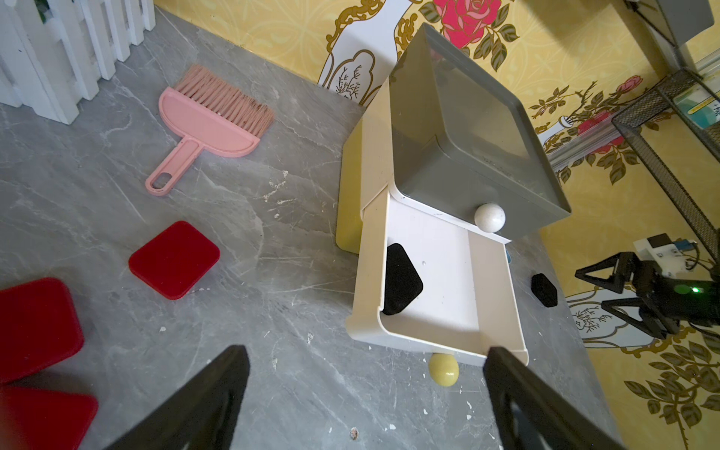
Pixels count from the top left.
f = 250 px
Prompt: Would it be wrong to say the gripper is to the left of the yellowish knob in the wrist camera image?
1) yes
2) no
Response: 2)

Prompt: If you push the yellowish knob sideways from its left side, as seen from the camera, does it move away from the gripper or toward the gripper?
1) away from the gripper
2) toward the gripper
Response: 1)

